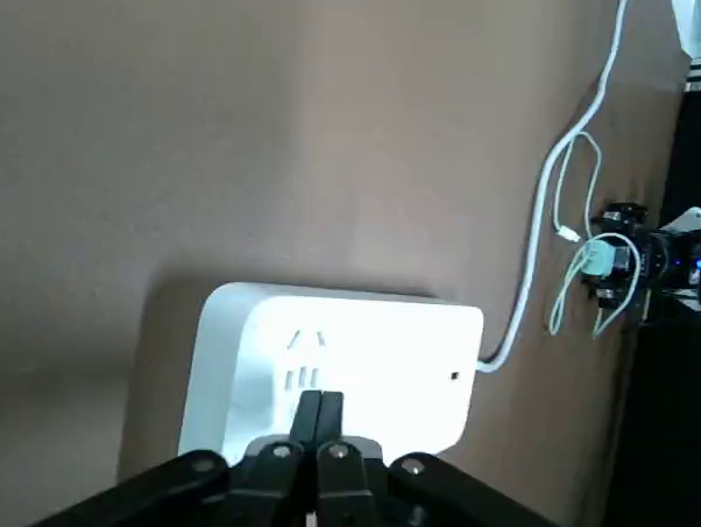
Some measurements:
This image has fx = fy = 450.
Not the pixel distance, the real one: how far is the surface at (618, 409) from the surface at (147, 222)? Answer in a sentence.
The estimated distance from the surface at (147, 222) to the surface at (618, 409) is 109.1 cm.

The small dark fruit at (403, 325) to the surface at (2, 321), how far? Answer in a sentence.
I can't answer that: there isn't a small dark fruit in the photo.

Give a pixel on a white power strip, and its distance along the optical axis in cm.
(346, 355), 18.4 cm

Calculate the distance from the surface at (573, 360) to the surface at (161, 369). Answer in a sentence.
From the surface at (573, 360) to the surface at (161, 369) it is 57.5 cm.

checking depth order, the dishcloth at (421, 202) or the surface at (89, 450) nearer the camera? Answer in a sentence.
I'd need a view that shows the dishcloth, and this one doesn't.

